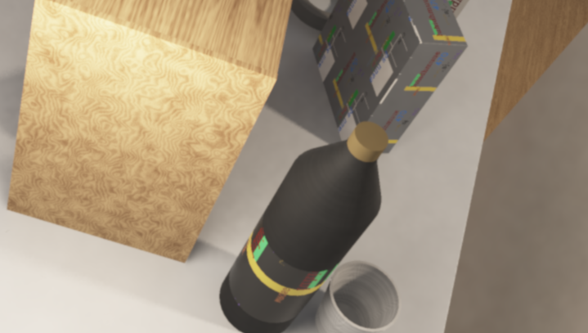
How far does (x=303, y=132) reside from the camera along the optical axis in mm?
1090

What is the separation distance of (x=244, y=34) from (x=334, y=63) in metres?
0.435

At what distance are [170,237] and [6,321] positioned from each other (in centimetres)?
18.1

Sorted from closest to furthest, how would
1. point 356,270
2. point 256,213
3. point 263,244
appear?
point 263,244, point 356,270, point 256,213

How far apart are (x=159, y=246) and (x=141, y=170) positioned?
131 millimetres

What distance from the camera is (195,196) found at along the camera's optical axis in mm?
822

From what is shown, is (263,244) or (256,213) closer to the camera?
(263,244)

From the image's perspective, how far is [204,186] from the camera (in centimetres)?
80.7

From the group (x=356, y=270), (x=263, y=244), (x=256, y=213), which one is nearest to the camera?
(x=263, y=244)

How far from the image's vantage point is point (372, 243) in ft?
3.365

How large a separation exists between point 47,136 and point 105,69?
0.394 ft

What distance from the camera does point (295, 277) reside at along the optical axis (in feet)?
2.604

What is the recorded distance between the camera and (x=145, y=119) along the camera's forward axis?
2.434ft

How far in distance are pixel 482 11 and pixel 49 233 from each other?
808 mm

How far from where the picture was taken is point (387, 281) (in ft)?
2.992

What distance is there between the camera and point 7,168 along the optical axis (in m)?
0.915

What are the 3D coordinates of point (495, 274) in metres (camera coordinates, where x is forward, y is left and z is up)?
(1.467, -0.349, -0.187)

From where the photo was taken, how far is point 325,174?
71.1cm

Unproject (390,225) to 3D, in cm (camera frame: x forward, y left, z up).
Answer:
(105.1, -12.0, -7.3)

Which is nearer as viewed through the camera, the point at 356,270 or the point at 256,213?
the point at 356,270

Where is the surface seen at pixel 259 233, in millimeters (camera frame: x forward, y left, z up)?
(801, 33, -64)

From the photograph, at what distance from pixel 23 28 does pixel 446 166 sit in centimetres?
57.5
